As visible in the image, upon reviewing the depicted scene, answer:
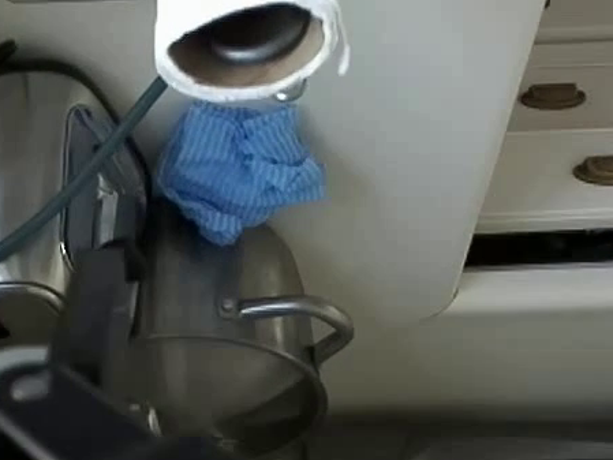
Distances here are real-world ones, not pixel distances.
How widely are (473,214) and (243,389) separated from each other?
0.821 ft

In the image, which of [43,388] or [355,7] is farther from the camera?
[355,7]

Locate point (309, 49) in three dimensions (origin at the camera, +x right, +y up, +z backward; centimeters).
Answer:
(0.1, 6.2, -34.4)

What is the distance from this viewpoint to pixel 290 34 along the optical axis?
0.344 meters

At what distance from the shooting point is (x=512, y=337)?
1030mm

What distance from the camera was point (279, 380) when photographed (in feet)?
2.528

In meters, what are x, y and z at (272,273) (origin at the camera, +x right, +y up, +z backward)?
(-0.028, -0.034, -0.782)

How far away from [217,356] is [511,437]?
1.648 ft

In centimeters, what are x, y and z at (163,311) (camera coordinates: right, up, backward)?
(-10.5, -6.0, -72.8)

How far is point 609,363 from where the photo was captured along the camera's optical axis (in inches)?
42.93

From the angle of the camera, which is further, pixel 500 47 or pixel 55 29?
pixel 500 47

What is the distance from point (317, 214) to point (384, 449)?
0.351 meters

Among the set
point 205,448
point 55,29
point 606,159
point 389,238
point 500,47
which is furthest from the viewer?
point 606,159

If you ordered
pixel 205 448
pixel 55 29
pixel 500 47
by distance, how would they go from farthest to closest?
pixel 500 47
pixel 55 29
pixel 205 448

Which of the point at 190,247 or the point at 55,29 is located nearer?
the point at 55,29

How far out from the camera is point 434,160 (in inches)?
31.68

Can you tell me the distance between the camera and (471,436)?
1.148m

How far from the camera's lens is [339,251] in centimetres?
88.4

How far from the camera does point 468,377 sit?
1081 millimetres

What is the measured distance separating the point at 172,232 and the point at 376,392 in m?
0.409

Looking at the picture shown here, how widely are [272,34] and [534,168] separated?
76.9 cm

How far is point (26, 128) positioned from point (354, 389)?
554 millimetres

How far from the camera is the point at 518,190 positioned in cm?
105.3
